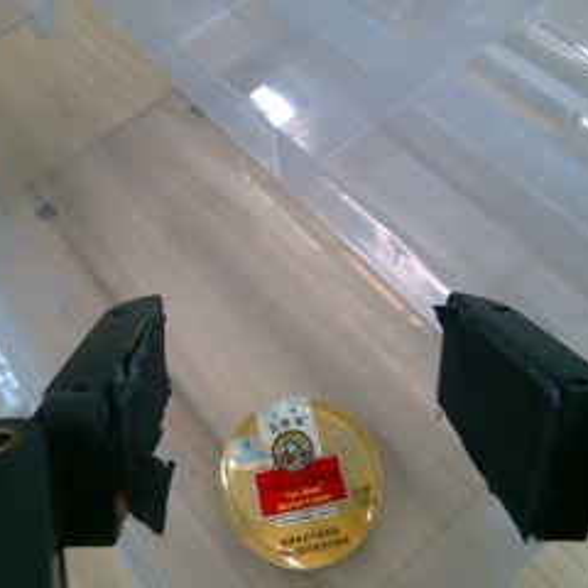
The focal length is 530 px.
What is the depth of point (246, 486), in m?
0.222
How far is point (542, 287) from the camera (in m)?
0.274
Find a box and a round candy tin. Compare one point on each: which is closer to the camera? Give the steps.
Box: pixel (505, 150), depth ≈ 31.1 cm
Round candy tin: pixel (300, 469), depth ≈ 22.2 cm
Comparison: 22.2 < 31.1
Closer to the camera: round candy tin
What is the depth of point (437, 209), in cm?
30.0
